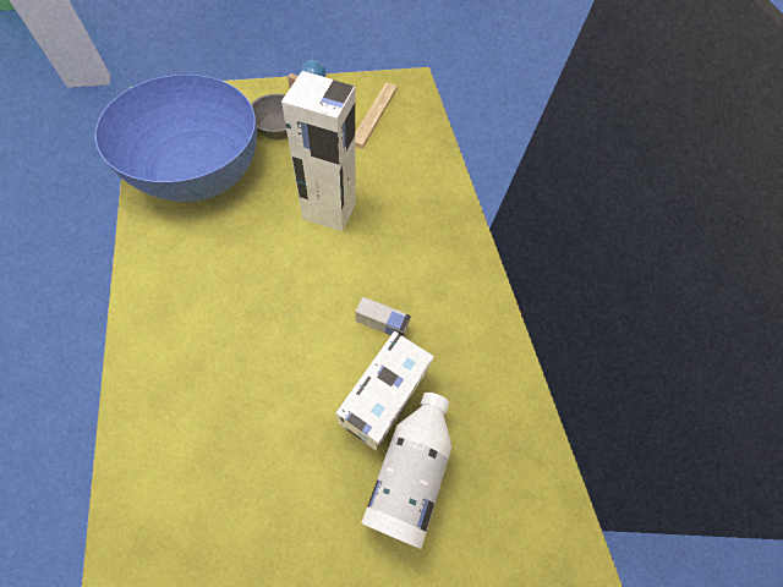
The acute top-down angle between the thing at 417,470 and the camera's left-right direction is 69°.
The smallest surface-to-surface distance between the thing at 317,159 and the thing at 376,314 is 12.2 centimeters.
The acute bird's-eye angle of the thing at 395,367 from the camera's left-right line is 57°.
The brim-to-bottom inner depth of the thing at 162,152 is 8.3 centimeters.
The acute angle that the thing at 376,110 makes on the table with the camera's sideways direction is 69°.
